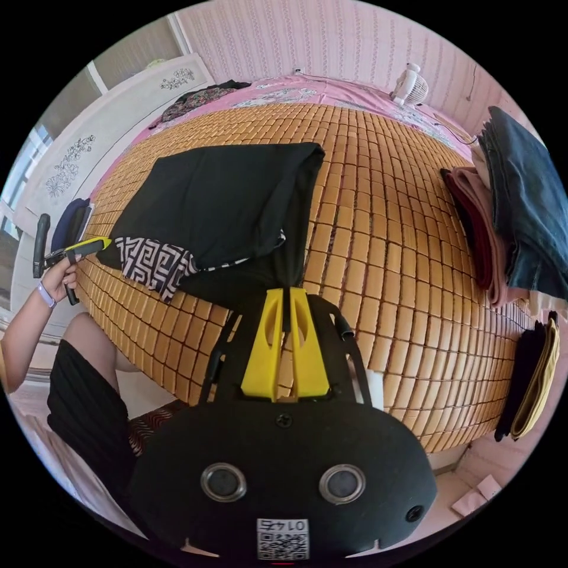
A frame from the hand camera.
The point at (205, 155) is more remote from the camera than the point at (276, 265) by 7.4 centimeters.
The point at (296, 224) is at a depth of 19.5 centimeters.
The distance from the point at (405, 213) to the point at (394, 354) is 19.6 centimeters.
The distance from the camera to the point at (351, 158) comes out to 23.1 centimeters.
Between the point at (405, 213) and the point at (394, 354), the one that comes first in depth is the point at (394, 354).
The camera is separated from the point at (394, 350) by 15.1 centimeters.
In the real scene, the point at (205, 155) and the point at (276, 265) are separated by 31.0 centimeters, point to point.
